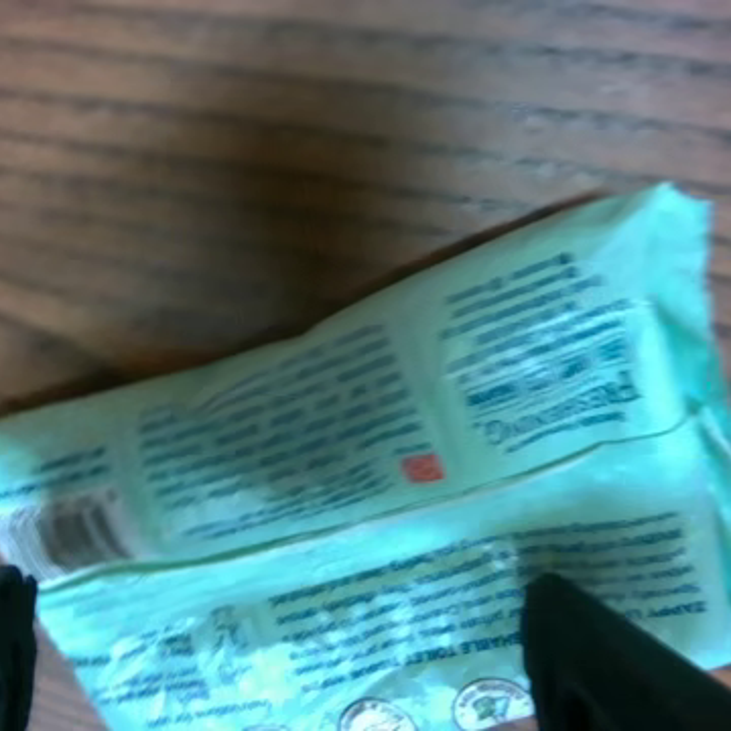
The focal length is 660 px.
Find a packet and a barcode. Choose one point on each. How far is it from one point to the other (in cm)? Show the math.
Packet: pixel (285, 516), depth: about 9.8 cm
Barcode: pixel (59, 539), depth: about 10.5 cm
Offset across the image: about 3.6 cm
Depth offset = 10.5 - 9.8 = 0.7 cm
Total distance = sqrt(offset across the image^2 + depth offset^2) = sqrt(3.6^2 + 0.7^2) = 3.7 cm
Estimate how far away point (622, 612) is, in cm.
9.4
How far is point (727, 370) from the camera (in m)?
0.110
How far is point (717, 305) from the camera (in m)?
0.108
